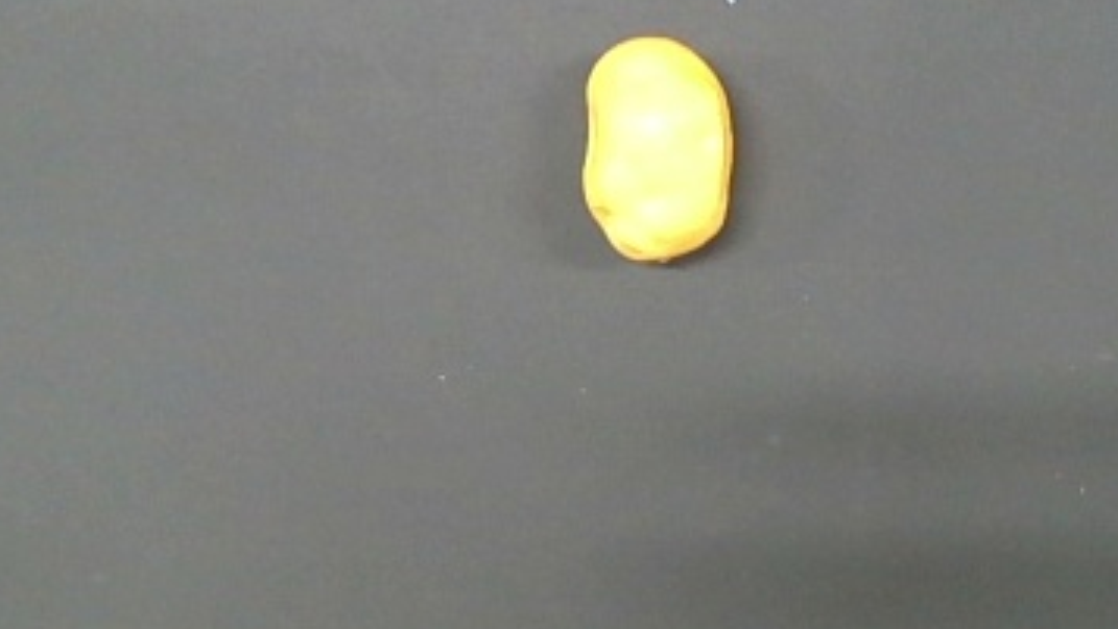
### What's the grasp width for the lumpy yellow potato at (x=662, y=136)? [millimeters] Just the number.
60

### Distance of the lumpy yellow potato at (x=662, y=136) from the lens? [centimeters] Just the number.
49.6

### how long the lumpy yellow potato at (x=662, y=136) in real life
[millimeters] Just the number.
92

